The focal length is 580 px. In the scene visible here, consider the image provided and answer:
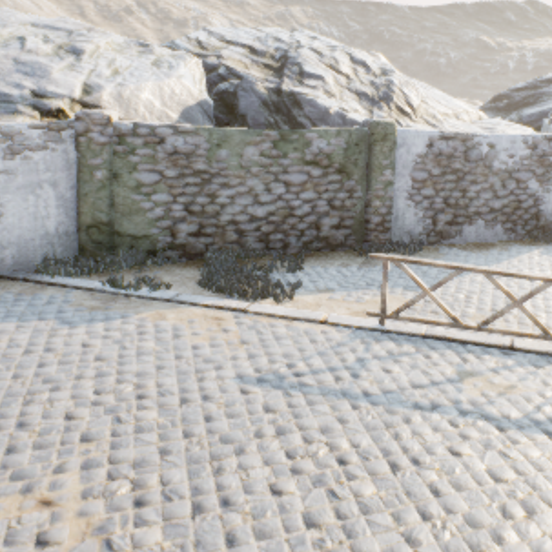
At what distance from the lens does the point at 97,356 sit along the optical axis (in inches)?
365

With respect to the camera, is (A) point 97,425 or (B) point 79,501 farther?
(A) point 97,425

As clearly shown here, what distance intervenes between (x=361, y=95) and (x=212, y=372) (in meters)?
15.3

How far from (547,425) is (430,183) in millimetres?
8402

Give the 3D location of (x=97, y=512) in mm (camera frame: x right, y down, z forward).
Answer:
(-1536, 2068, 6194)

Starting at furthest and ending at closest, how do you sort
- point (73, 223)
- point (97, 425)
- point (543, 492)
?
1. point (73, 223)
2. point (97, 425)
3. point (543, 492)

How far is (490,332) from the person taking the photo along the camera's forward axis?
9.19m

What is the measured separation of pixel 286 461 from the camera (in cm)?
672

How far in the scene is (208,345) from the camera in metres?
9.50

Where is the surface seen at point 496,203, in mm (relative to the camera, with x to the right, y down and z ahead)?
(5945, -1954, 14909)

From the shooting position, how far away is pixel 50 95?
44.1 feet

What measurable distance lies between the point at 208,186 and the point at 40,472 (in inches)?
299

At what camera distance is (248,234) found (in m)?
13.8

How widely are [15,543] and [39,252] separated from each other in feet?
26.2

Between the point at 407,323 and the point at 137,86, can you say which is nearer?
the point at 407,323

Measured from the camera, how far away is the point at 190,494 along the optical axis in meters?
6.34

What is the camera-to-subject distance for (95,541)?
5.85m

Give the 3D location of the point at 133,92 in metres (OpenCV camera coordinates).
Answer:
(-3.42, -4.59, 14.62)

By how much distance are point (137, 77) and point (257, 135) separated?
13.5 ft

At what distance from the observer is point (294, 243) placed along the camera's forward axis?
14.1m

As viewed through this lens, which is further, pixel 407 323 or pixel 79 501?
pixel 407 323

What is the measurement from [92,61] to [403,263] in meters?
10.3

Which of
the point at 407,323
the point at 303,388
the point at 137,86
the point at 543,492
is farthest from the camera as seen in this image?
the point at 137,86
